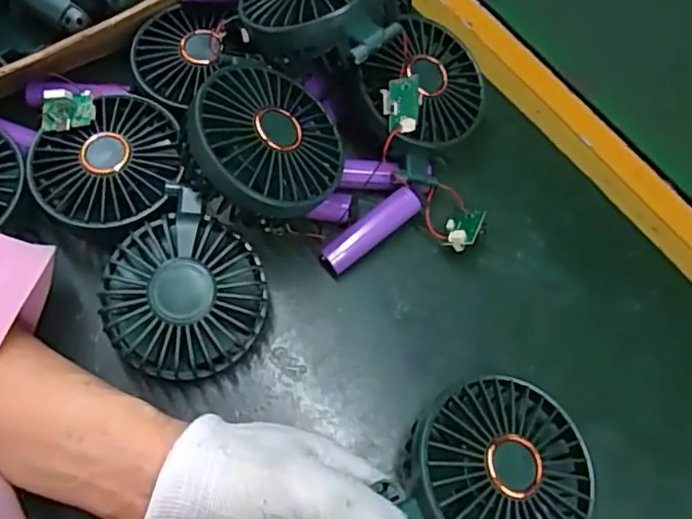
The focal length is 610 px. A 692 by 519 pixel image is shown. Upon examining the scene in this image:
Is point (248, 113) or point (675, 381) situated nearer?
point (248, 113)

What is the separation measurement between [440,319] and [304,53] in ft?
0.58

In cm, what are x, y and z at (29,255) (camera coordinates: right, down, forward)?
(-16.6, -0.3, 32.1)

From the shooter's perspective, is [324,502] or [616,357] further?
[616,357]

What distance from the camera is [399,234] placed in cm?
38.5

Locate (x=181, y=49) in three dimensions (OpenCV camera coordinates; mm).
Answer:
(-103, -132, 375)

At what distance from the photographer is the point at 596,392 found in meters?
0.35

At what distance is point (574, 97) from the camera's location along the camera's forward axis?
16.84 inches

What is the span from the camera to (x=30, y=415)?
283 mm

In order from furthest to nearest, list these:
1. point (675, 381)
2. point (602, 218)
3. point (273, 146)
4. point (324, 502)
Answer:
1. point (602, 218)
2. point (675, 381)
3. point (273, 146)
4. point (324, 502)

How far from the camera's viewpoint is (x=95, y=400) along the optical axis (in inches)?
11.24

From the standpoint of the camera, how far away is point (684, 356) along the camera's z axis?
360mm

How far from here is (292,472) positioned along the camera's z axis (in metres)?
0.26

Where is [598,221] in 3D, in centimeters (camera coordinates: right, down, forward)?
(16.1, -2.6, 39.0)

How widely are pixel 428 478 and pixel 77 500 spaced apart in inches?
6.27

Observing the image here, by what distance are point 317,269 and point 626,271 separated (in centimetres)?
18.9

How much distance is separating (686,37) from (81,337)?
1.661 feet

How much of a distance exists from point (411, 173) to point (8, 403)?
0.789ft

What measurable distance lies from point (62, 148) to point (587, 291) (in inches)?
12.61

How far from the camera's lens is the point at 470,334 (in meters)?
0.37

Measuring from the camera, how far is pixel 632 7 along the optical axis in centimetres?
49.1

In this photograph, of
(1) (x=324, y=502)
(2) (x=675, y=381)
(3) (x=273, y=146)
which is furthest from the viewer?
(2) (x=675, y=381)

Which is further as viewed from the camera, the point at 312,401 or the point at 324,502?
the point at 312,401
